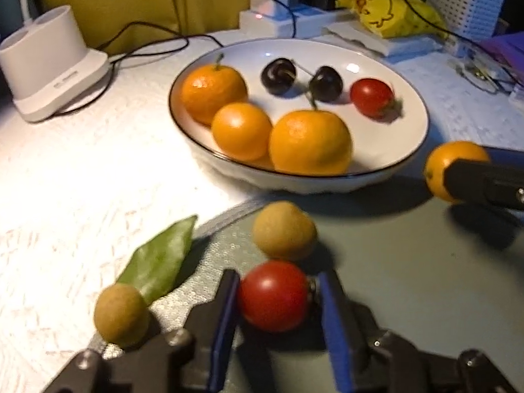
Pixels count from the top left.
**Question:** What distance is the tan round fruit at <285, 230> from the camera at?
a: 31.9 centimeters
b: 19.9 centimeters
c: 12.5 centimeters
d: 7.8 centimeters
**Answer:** c

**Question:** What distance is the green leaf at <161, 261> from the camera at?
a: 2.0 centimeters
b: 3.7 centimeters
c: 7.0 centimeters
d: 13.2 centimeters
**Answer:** d

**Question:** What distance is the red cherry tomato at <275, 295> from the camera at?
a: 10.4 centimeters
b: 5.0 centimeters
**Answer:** a

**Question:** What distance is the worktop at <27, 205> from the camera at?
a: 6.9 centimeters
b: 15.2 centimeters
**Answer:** b

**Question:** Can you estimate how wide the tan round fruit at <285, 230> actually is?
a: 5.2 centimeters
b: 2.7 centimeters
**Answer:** b

